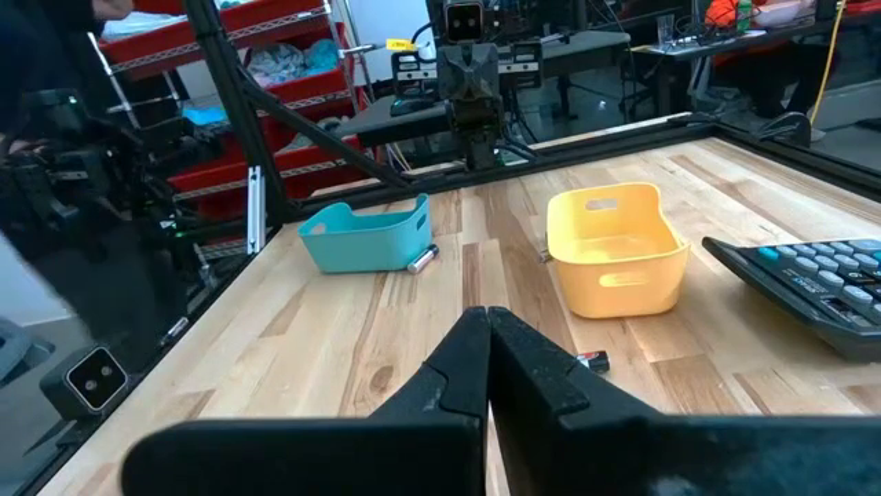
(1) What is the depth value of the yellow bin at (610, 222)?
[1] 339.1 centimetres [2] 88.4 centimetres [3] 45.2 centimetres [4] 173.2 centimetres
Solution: 3
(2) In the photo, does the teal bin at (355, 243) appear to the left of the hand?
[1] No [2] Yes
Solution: 2
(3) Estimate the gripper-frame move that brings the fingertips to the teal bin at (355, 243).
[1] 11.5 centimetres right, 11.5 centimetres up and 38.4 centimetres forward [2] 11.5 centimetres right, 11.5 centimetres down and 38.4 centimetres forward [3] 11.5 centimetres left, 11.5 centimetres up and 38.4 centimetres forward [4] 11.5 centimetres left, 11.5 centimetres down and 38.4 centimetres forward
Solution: 4
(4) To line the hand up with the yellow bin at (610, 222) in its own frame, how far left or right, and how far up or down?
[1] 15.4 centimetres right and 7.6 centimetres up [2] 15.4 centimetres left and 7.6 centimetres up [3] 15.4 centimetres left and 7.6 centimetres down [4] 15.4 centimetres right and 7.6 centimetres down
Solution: 4
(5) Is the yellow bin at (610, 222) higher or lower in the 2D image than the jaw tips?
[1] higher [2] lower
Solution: 1
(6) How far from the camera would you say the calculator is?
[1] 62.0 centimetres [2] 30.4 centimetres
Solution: 2
